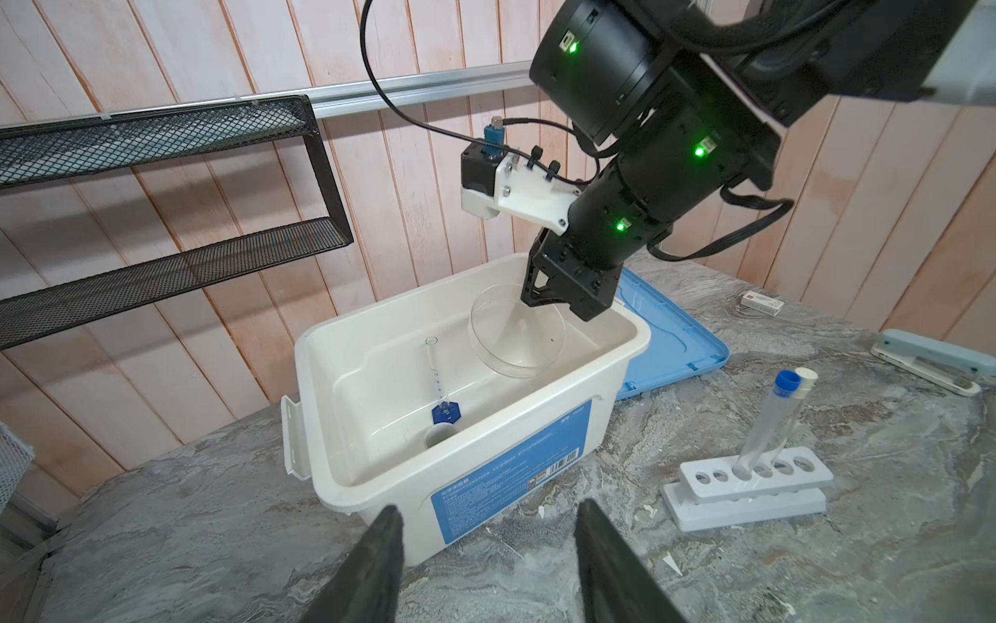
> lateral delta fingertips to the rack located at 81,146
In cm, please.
left: 29.7 cm
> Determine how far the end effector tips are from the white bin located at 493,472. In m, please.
0.246 m
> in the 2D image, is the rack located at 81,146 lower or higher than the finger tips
higher
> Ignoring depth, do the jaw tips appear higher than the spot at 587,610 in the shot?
yes
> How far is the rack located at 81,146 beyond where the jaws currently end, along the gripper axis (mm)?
227 mm
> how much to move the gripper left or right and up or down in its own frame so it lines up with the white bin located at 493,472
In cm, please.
right: 0.8 cm / down: 17.6 cm
